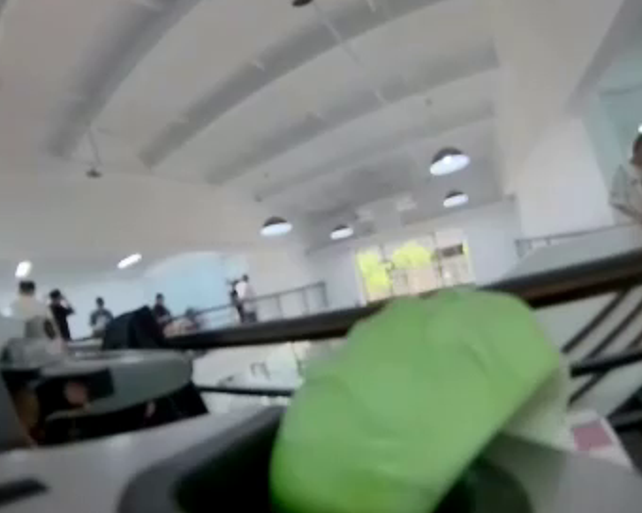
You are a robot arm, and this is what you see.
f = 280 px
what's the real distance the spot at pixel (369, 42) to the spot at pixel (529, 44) 1.87 metres
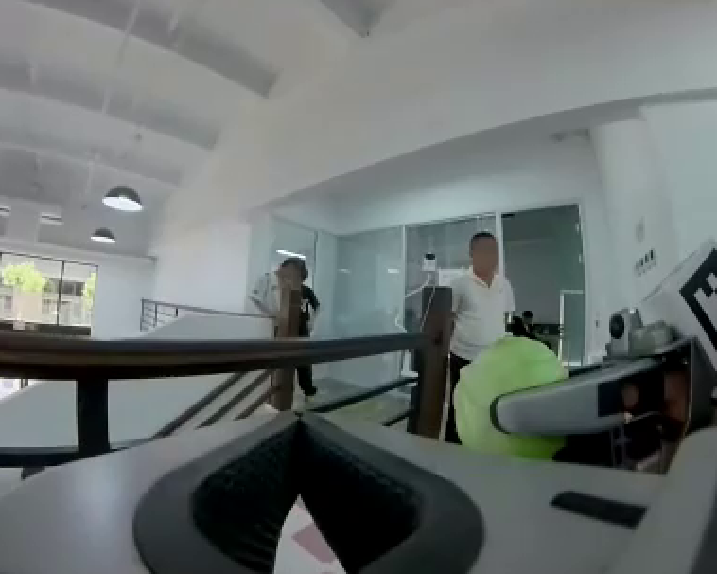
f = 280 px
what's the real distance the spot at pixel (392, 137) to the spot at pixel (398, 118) 0.16 metres
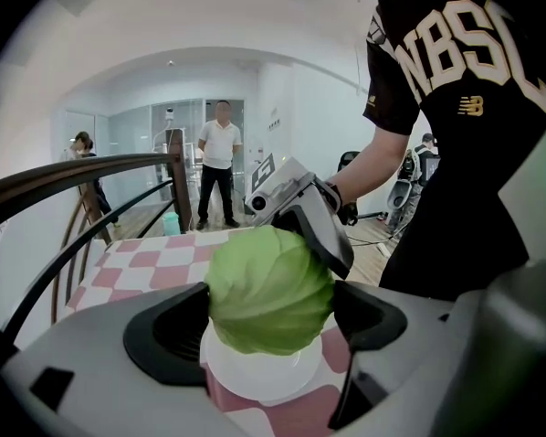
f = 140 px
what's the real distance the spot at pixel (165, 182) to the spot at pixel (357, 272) 2.09 metres
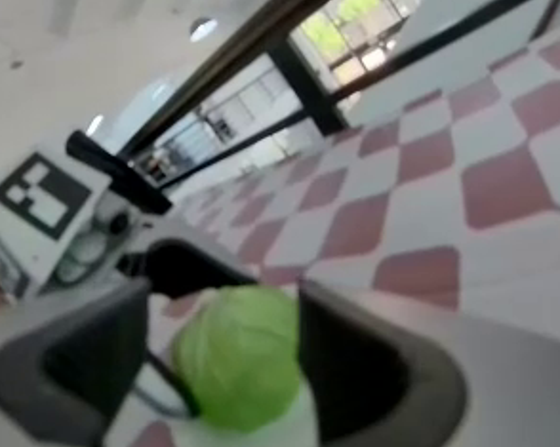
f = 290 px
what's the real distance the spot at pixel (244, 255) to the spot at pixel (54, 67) 5.69 metres
